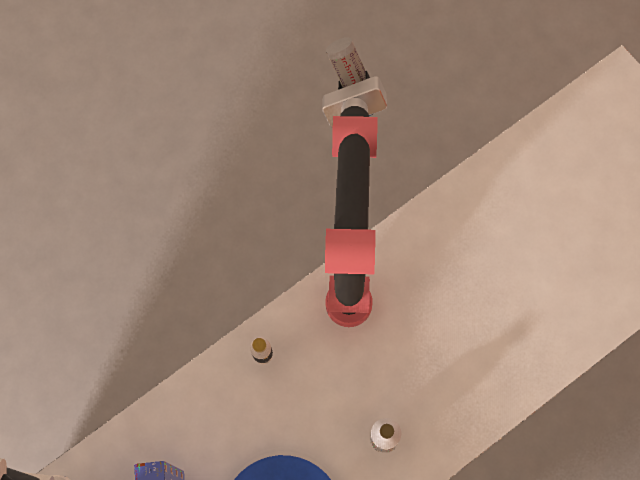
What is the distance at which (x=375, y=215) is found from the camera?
327.7 centimetres

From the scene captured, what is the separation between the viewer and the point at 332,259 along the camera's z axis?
1924 millimetres

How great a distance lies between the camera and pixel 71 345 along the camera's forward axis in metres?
3.19

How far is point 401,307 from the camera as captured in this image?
2.49 metres

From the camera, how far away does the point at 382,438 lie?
228.5 centimetres

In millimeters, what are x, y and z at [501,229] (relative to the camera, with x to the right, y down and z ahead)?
(420, -24, 2539)

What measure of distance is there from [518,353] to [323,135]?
1145 millimetres

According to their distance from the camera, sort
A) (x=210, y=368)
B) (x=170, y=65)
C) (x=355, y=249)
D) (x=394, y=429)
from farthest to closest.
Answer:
(x=170, y=65) → (x=210, y=368) → (x=394, y=429) → (x=355, y=249)

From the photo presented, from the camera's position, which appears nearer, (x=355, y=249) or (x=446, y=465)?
(x=355, y=249)

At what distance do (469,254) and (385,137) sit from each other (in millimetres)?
902

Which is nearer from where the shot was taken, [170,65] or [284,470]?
[284,470]

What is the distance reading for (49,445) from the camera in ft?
10.20

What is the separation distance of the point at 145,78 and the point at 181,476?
1.49 m

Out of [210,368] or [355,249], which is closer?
[355,249]

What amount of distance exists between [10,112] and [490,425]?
6.020 feet

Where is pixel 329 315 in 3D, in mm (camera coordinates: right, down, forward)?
(21, 170, 2470)

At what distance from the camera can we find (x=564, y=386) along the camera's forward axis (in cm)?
243.7

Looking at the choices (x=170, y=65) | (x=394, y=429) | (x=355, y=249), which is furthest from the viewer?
(x=170, y=65)

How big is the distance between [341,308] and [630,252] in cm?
69.3

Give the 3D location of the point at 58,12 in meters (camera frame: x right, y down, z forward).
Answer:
(-0.830, -0.722, 3.482)

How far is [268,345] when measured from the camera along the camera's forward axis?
7.818ft

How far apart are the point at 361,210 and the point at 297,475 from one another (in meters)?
0.70

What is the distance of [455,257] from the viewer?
252.3cm
